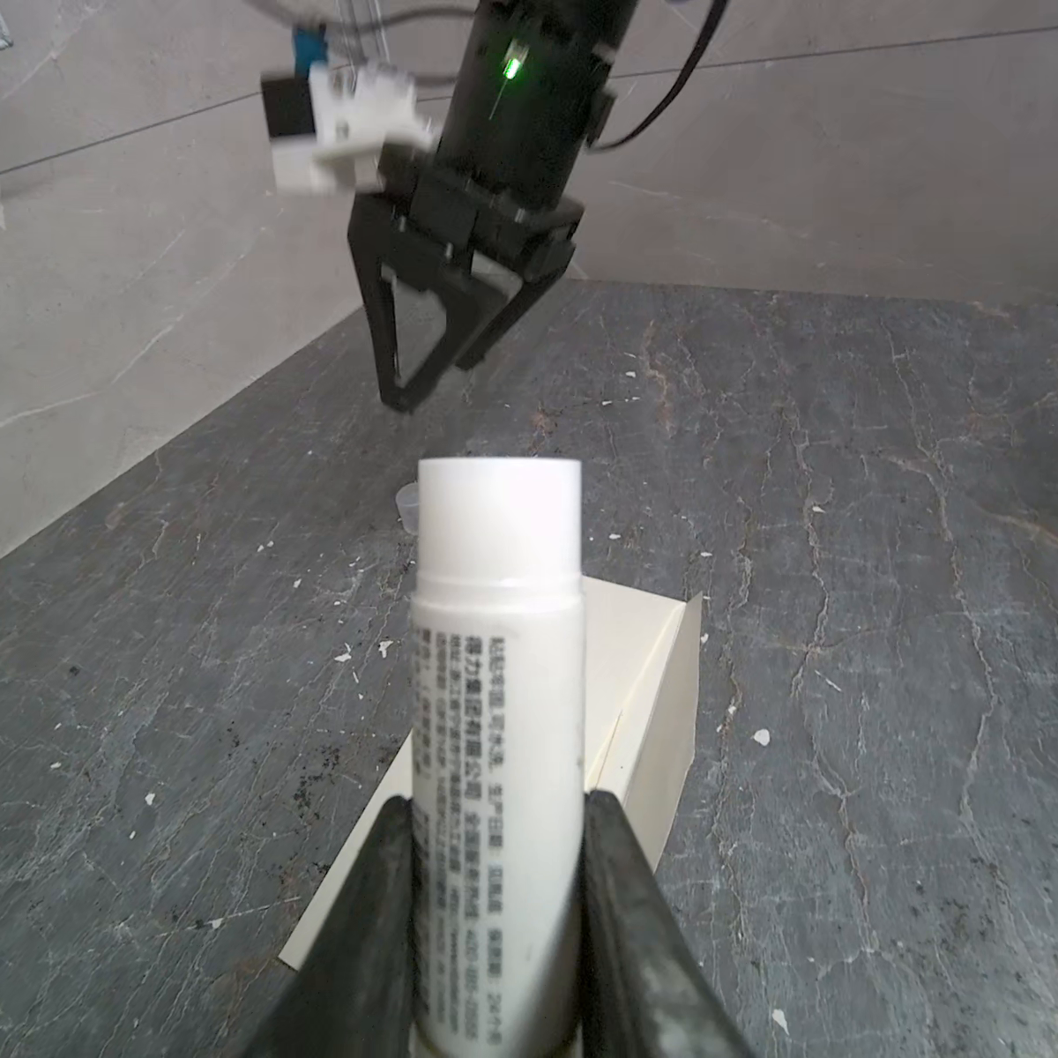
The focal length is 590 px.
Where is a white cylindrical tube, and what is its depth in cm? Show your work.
Pixel: (495, 642)
Opposite edges: (413, 757), (584, 757)
Apparent size = 584 - 413 = 171 px
Real size ~ 2.3 cm
Distance from the camera = focal length * real size / apparent size = 590 * 2.3 / 171 = 7.9 cm
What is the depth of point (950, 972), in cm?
20.3
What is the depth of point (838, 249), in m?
0.601
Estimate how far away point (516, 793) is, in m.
0.074
